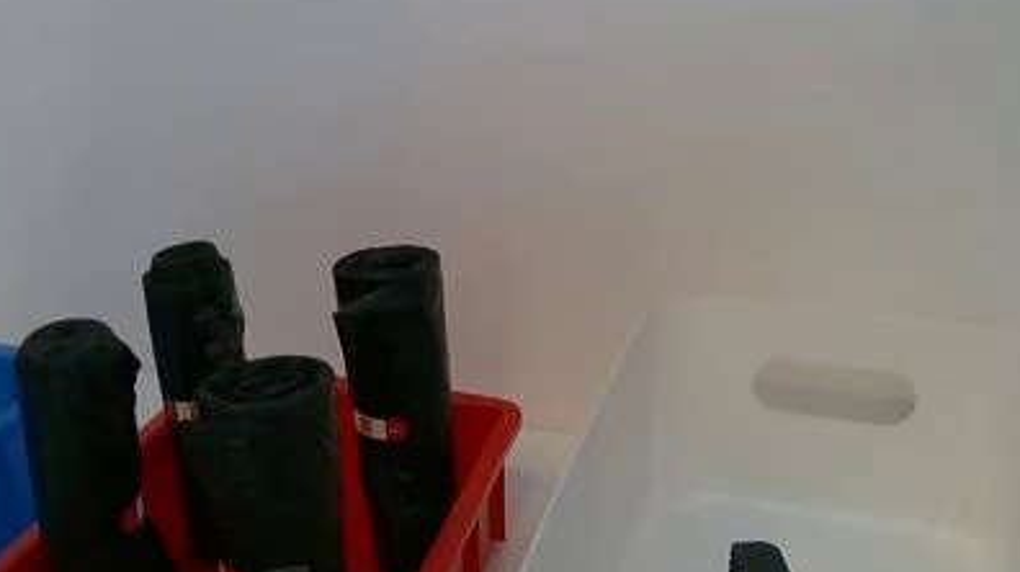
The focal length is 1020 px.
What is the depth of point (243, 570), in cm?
34.8
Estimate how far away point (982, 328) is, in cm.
47.6
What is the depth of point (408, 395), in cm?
44.4
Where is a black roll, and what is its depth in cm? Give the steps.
Position in the image: (390, 289)
Edges: (356, 416), (449, 408)
Span in the image = sqrt((449 - 356)**2 + (416 - 408)**2) = 93 px
True span ~ 4.1 cm
Depth = focal length * true span / span in the image = 1020 * 4.1 / 93 = 45.0 cm
